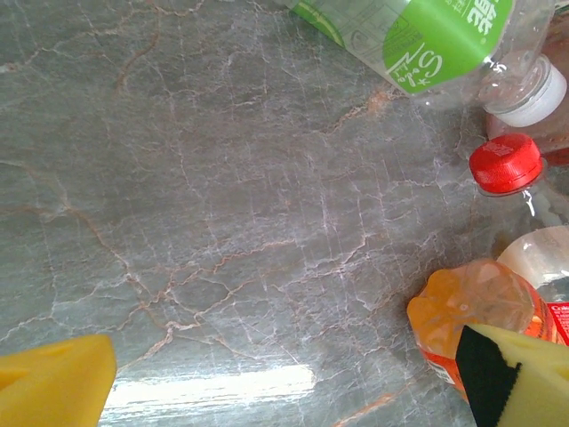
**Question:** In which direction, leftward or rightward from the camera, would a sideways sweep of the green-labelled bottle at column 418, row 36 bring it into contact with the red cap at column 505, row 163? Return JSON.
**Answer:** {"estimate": "rightward"}

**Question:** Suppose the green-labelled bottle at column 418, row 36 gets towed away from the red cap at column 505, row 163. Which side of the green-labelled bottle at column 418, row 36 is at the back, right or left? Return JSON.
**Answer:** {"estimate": "right"}

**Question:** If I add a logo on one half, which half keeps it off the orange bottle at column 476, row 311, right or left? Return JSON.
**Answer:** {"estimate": "left"}

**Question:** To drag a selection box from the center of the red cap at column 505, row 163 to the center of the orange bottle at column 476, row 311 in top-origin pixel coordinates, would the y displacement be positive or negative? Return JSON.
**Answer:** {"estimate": "positive"}

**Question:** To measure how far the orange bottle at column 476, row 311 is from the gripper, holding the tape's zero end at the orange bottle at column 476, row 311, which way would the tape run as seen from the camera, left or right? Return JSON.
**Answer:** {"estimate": "left"}

